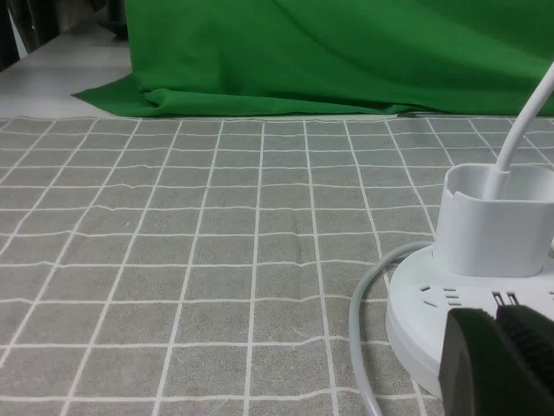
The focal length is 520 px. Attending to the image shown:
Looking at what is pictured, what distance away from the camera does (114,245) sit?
15.66 inches

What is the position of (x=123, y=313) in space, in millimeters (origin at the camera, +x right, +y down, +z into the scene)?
(-98, 67, 336)

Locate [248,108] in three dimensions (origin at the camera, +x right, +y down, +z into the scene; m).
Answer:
(-0.033, -0.117, 0.612)

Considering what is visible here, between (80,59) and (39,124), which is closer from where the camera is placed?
(39,124)

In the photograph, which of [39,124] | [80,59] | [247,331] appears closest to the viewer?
[247,331]

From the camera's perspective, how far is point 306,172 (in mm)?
492

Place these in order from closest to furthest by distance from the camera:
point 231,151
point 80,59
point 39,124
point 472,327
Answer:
point 472,327
point 231,151
point 39,124
point 80,59

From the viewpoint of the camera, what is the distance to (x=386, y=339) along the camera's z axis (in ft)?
1.023

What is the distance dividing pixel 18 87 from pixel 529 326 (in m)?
0.737

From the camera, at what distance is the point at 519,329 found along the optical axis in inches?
4.01

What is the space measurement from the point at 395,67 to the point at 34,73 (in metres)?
0.501

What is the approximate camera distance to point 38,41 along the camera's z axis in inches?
43.45

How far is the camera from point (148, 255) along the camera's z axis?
1.271 ft

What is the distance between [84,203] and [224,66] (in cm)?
26.0

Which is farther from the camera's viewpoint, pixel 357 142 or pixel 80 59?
pixel 80 59

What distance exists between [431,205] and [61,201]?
31.5 cm

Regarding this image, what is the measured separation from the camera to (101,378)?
0.960ft

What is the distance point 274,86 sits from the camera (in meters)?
0.630

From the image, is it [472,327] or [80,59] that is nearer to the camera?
[472,327]

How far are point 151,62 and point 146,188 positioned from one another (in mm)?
230

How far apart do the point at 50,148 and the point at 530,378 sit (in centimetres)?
53.8

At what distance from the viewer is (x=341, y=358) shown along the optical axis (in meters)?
0.298

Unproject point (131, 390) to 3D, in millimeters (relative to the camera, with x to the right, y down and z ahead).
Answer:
(-79, 99, 285)
